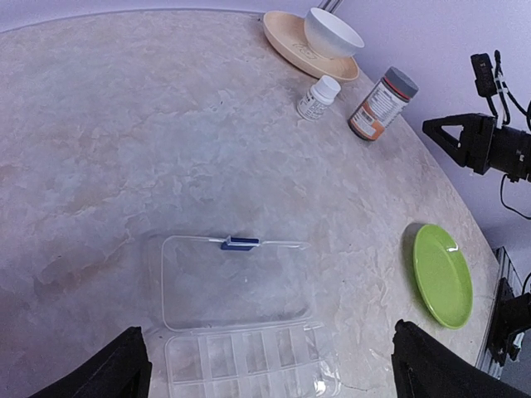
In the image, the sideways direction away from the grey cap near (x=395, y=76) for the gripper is left.
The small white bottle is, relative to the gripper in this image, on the right.
